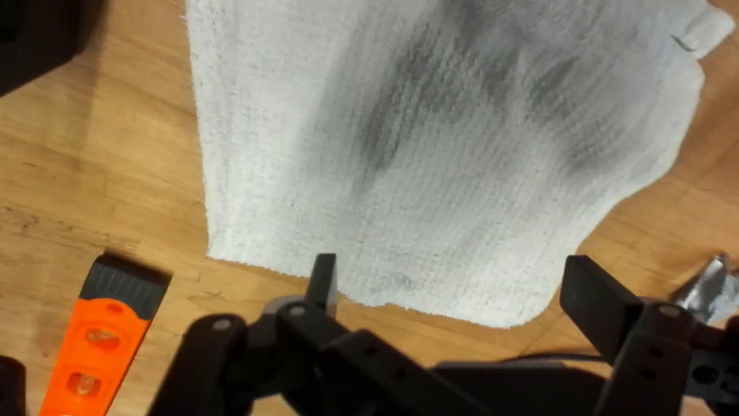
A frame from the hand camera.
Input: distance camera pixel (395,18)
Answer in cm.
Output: 17.1
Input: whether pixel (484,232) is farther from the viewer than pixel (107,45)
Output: Yes
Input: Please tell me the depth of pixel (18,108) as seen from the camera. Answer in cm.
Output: 19.4
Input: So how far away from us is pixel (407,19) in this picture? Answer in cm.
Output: 17.1
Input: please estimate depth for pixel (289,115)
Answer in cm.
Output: 19.3
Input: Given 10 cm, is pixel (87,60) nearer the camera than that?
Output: No
